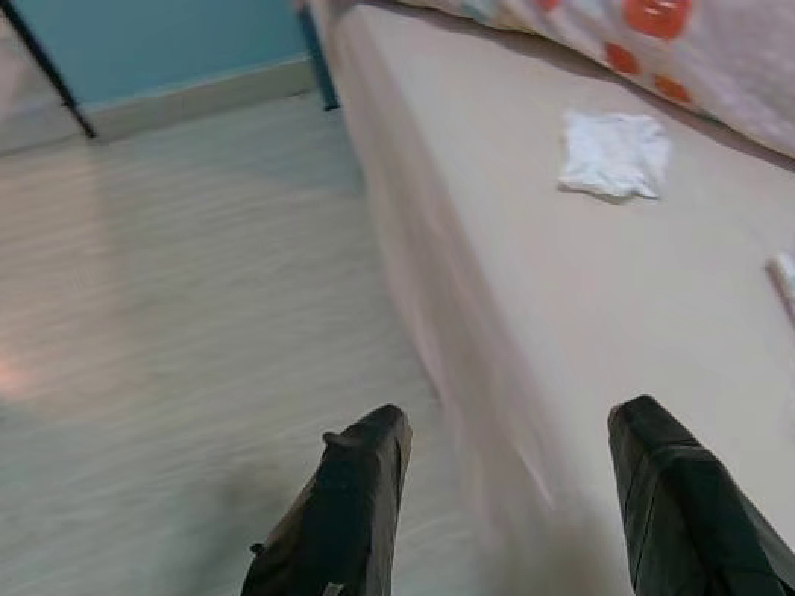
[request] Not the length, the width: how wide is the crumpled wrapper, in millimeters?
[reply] 69 millimeters.
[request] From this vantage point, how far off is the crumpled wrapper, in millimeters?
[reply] 414 millimeters.
